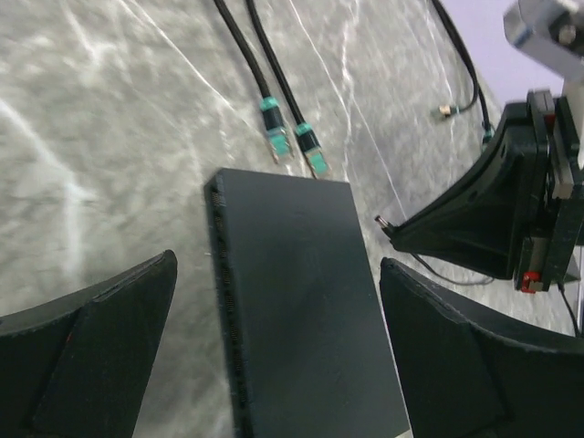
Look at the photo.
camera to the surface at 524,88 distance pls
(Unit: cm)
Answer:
58.2 centimetres
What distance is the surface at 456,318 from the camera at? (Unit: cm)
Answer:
8.5 centimetres
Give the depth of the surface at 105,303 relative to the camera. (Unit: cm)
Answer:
9.4 centimetres
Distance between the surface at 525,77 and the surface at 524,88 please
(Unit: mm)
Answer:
19 millimetres
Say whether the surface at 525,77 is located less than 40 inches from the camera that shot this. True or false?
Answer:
True
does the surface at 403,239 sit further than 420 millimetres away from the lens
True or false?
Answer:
False
